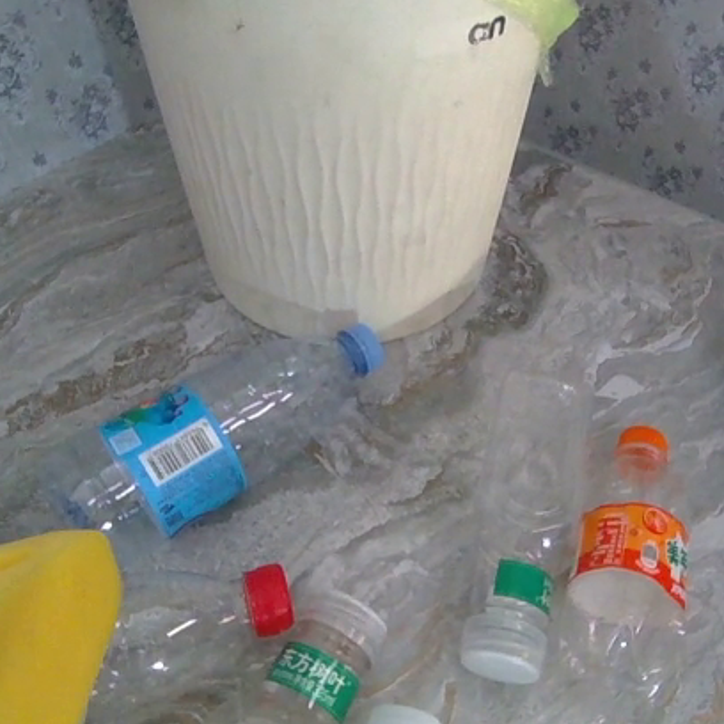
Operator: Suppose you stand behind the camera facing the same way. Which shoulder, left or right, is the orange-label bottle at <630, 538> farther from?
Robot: left
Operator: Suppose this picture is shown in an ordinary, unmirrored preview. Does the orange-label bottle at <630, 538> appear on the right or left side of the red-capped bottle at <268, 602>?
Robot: right
